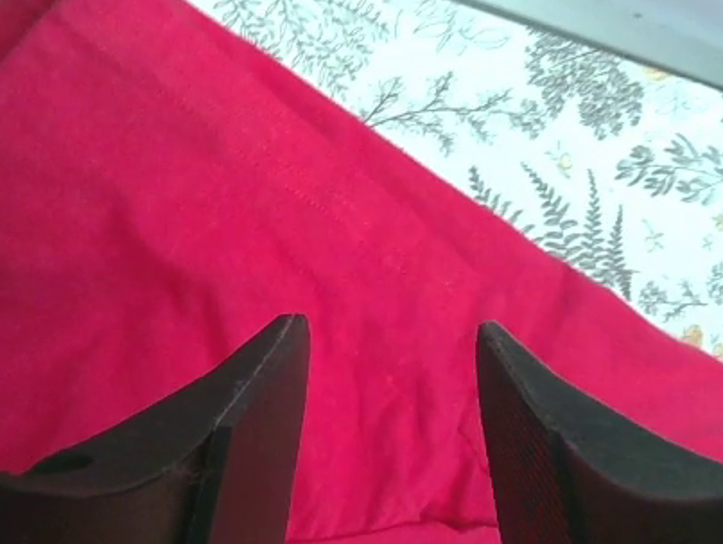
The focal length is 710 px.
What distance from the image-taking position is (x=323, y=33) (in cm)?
25.6

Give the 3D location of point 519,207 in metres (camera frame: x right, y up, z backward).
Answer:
(0.070, 0.029, -0.309)

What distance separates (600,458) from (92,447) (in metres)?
0.057

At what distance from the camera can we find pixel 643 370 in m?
0.344

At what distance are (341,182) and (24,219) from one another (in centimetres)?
10.5

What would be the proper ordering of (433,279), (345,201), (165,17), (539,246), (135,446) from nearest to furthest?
(135,446) → (165,17) → (345,201) → (433,279) → (539,246)

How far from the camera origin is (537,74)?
310mm

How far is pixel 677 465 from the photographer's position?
0.071 meters

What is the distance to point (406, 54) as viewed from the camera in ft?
0.901

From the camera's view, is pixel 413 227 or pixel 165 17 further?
pixel 413 227

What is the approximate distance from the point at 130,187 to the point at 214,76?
4.7cm

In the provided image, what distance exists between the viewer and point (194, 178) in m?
0.225

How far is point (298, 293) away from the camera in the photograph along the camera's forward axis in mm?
249

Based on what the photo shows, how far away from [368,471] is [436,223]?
0.325 ft

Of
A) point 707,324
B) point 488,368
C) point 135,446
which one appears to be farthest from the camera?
point 707,324

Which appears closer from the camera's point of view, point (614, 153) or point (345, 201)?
point (345, 201)

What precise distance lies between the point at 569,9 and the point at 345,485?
0.231 meters

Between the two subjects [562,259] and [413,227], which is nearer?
[413,227]

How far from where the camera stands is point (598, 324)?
1.077ft

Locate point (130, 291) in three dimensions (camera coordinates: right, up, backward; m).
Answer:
(-0.070, -0.006, -0.217)

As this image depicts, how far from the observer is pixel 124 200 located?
21.2cm

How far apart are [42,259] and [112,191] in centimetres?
2.7

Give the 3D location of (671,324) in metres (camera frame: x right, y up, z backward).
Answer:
(0.166, -0.028, -0.368)
